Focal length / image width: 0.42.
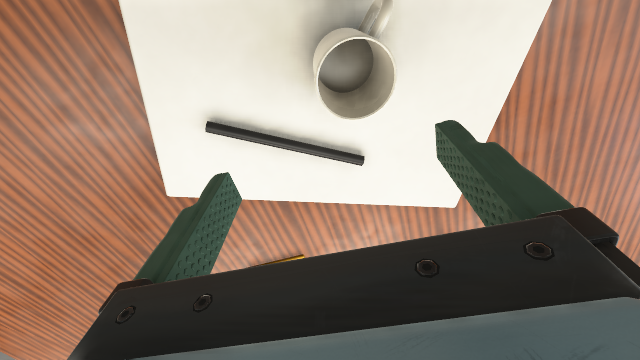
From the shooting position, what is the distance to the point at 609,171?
479mm

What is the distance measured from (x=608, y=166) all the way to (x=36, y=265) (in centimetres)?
102.5

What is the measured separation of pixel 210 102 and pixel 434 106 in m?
0.297

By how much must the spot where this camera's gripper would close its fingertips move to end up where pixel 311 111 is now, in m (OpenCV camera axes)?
(-0.017, -0.083, 0.222)

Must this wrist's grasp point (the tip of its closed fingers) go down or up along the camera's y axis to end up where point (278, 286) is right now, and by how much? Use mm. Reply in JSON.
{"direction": "down", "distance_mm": 32}

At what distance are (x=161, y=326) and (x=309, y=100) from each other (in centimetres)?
33.4

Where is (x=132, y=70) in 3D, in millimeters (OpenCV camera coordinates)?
(-230, -134, 344)

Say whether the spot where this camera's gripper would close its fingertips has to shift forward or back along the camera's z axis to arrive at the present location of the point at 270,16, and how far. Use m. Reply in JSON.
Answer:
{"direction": "forward", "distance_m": 0.159}

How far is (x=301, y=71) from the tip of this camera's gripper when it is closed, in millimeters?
232

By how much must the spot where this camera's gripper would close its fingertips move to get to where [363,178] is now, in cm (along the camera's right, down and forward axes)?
(6.3, 0.6, 28.8)

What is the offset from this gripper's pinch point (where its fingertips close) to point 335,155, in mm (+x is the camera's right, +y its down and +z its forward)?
(17, -26, 244)

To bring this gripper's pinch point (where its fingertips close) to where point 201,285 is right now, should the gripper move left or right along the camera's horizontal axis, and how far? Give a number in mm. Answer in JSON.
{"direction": "left", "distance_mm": 35}

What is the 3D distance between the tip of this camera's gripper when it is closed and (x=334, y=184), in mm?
291

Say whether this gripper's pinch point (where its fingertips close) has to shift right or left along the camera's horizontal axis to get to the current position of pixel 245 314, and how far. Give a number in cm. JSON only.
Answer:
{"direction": "left", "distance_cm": 2.1}

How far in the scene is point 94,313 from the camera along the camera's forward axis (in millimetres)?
606

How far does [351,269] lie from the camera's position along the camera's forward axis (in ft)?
0.201

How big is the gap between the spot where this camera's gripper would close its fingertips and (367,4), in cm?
24.9

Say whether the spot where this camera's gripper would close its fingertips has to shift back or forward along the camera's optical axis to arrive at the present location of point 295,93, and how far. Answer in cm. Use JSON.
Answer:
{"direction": "forward", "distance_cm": 20.8}

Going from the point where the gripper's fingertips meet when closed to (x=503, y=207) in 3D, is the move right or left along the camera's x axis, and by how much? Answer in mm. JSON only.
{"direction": "right", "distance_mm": 50}

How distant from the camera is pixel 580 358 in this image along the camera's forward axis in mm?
38
